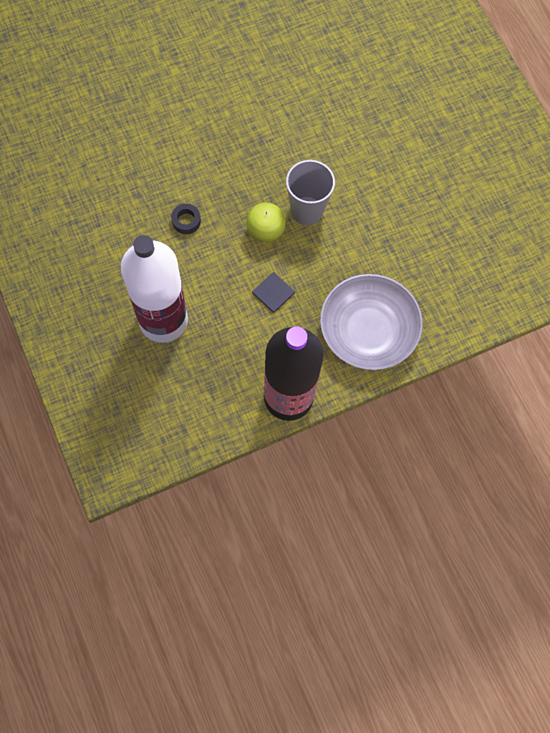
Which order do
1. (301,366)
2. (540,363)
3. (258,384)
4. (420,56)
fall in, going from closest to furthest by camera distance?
(301,366) → (258,384) → (420,56) → (540,363)

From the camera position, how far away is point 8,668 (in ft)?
7.20

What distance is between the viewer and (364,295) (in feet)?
5.37

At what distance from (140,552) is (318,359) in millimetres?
1132

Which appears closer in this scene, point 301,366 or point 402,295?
point 301,366

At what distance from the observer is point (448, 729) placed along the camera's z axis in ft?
7.14

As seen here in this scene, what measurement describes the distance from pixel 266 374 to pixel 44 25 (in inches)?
36.34

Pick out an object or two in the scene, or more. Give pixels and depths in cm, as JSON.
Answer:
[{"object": "bowl", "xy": [371, 321], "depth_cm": 162.7}, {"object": "cup", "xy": [309, 188], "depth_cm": 167.7}]

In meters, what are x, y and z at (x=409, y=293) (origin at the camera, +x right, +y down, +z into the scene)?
(0.241, -0.130, 1.608)

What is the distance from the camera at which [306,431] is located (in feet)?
7.86

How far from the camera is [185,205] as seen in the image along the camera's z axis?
5.491ft

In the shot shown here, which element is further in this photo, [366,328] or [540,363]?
[540,363]

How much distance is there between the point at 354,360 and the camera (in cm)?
158.5

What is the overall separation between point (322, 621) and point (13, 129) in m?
1.36

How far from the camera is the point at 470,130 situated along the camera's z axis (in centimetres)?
175.9

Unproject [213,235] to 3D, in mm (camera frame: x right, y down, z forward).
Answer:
(-114, -243, 1677)

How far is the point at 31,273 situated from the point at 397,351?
26.77 inches

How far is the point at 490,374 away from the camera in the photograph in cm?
245.6
